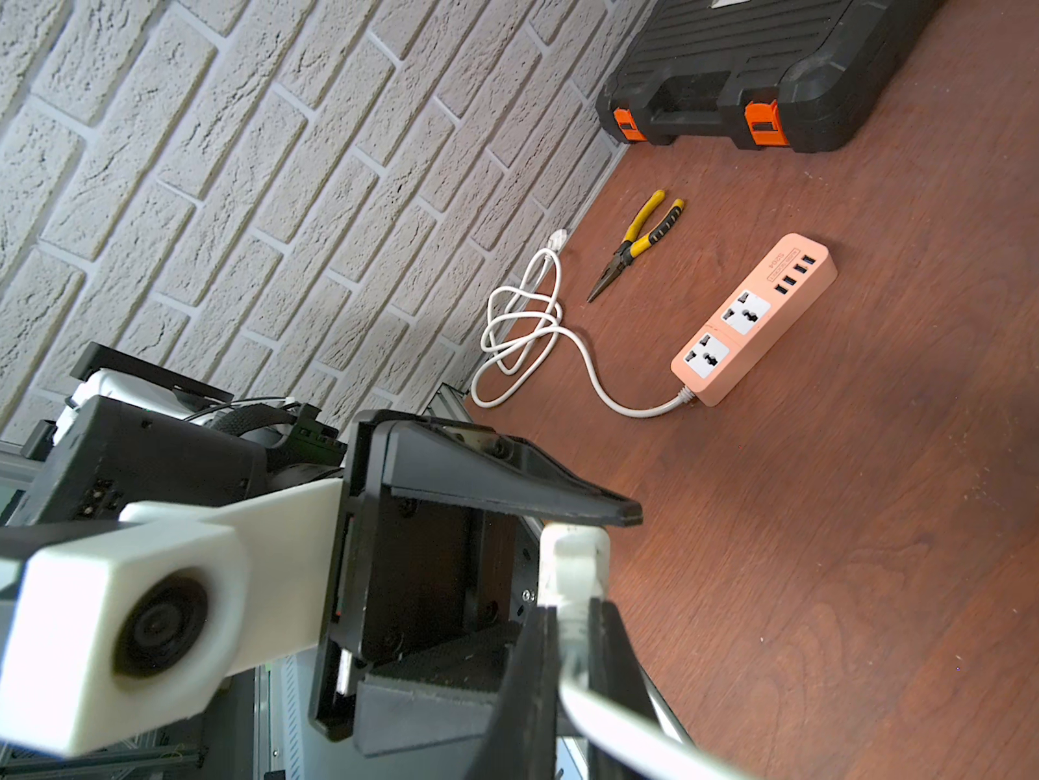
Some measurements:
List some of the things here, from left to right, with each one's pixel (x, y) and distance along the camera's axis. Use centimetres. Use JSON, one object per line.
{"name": "yellow black pliers", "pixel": [633, 246], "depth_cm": 56.0}
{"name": "orange power strip", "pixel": [795, 273], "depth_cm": 38.2}
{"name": "black plastic tool case", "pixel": [802, 75], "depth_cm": 39.6}

